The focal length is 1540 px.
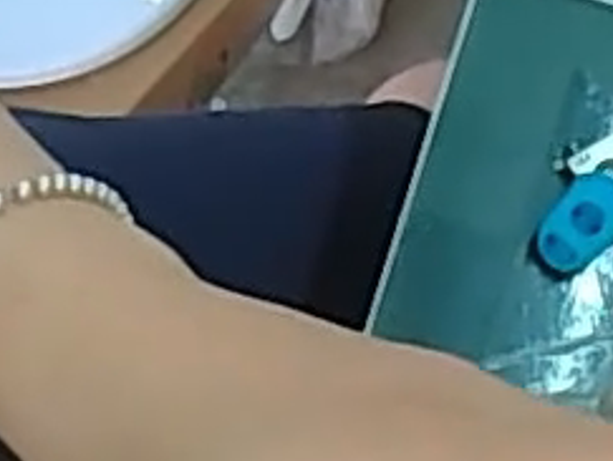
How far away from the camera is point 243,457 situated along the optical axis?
0.898 feet

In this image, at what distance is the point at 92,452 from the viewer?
297 mm

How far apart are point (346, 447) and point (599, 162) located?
0.615 ft

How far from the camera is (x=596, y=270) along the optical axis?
429mm

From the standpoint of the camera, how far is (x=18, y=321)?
0.31m

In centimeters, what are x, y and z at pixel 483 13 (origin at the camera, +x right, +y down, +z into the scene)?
(5.1, -6.2, 44.6)

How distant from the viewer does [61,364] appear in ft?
1.00

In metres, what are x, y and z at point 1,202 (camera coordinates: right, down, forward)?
(-0.064, -0.006, 0.325)

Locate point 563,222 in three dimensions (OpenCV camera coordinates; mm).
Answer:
(70, -2, 423)

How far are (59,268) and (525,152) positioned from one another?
6.46 inches

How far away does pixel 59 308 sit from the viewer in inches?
12.19

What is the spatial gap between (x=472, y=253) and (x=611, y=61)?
6.8cm

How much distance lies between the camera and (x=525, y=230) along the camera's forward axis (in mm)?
433

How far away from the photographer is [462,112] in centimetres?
43.8

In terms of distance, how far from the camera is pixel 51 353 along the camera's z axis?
0.31 meters

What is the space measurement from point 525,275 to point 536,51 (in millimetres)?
64

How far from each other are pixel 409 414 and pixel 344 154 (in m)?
0.39
